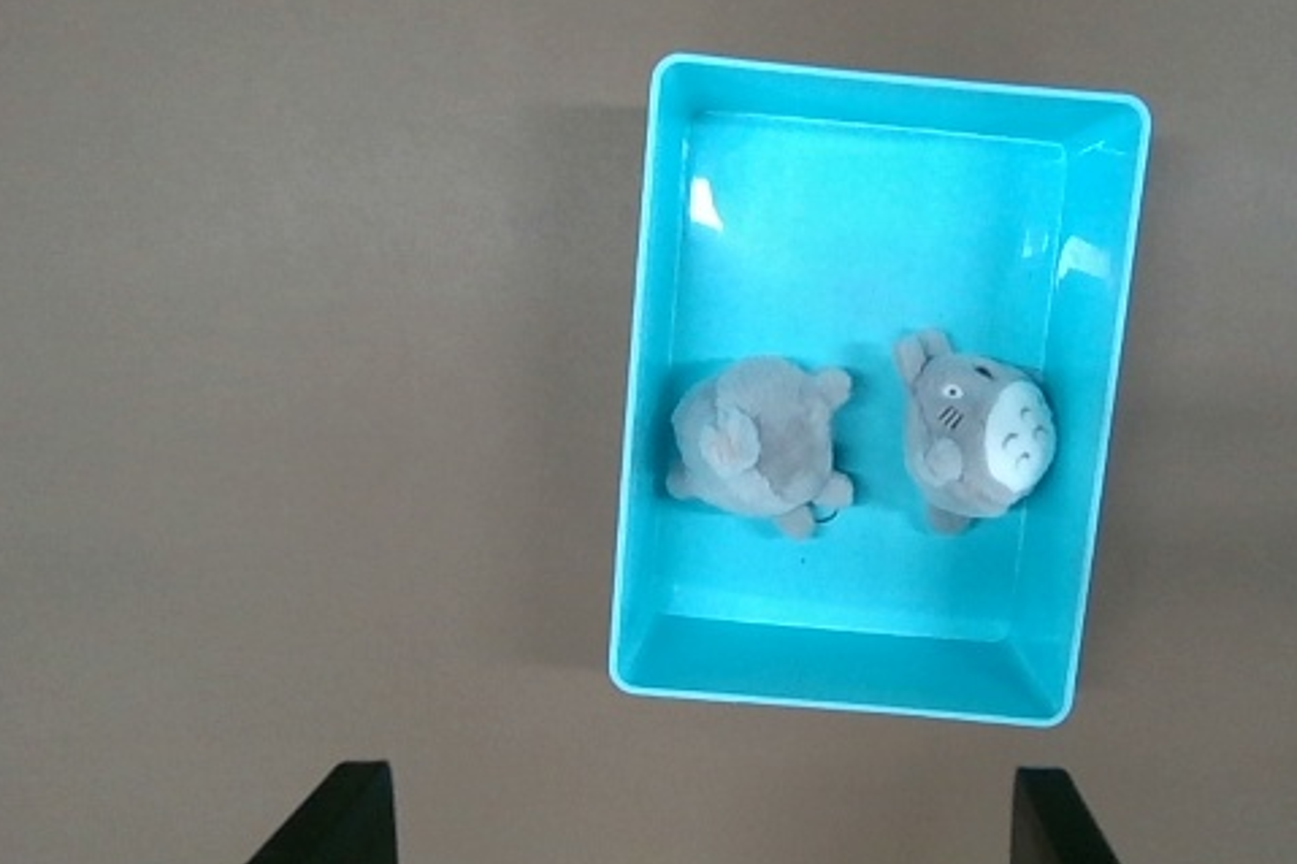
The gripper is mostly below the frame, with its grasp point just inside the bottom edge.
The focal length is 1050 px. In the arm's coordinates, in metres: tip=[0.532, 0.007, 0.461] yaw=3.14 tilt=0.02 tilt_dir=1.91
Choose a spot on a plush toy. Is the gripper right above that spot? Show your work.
Plush toy: at (751, 426)
Going straight down, the gripper lands at: (746, 472)
Gap right in the picture ≈ 0.003 m
Gap up in the picture ≈ 0.024 m
Picture right, in the arm's axes = (cos(yaw), sin(yaw)) = (cos(3.14), sin(3.14)) = (-1.000, 0.002)
Picture up, in the arm's axes = (-sin(yaw), cos(yaw)) = (-0.002, -1.000)
Move = gap right × picture right + gap up × picture up = 0.003 × (-1.000, 0.002) + 0.024 × (-0.002, -1.000) = (-0.003, -0.024) m
Target = tip + move = (0.532, 0.007) + (-0.003, -0.024) = (0.529, -0.017) m
Distance to move = √((-0.003)² + (-0.024)²) = 0.024 m
Lined up (within 0.02 m)? 0.024 ≥ 0.02, so no
